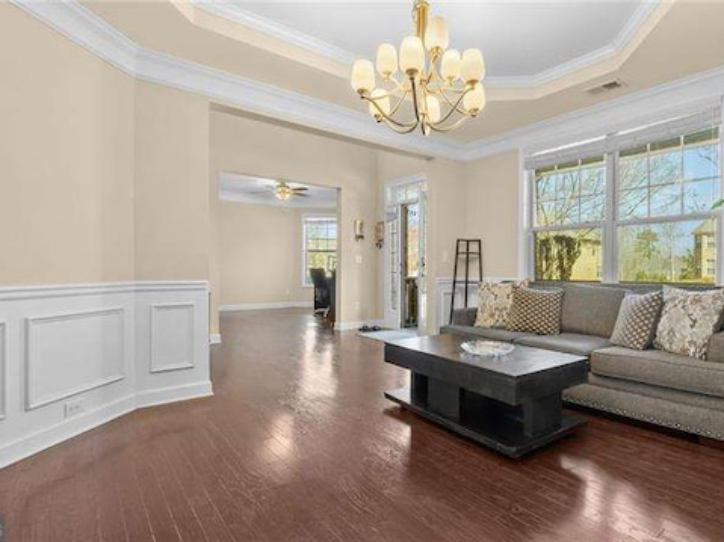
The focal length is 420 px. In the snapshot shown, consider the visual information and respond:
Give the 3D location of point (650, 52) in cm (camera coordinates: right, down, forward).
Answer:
(212, -161, 290)

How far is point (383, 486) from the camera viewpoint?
204cm

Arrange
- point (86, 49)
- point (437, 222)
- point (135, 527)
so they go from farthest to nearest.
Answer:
point (437, 222) > point (86, 49) > point (135, 527)

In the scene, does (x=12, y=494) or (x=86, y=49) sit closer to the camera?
(x=12, y=494)

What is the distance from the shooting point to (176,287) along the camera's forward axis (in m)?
3.49

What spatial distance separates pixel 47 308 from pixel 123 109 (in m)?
1.49

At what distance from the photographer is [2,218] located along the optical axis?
249cm

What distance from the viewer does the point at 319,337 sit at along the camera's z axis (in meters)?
6.36

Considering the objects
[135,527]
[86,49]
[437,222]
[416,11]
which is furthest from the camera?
[437,222]

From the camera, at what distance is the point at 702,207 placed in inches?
130

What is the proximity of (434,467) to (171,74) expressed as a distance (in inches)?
133

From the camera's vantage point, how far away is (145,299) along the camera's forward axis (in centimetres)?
338

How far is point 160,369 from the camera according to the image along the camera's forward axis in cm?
343

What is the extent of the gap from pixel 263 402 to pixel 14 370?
4.91 ft

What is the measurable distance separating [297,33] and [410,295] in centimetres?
461

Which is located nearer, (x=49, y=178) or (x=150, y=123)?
(x=49, y=178)

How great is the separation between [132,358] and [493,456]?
2.64m

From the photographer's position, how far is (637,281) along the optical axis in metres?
3.75

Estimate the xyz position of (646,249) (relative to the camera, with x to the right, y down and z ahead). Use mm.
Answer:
(2675, -199, 3716)

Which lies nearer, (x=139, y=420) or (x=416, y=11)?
(x=416, y=11)

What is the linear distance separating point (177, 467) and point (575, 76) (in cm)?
410

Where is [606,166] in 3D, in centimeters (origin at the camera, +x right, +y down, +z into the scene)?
(245, -104, 399)

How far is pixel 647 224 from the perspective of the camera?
12.1ft
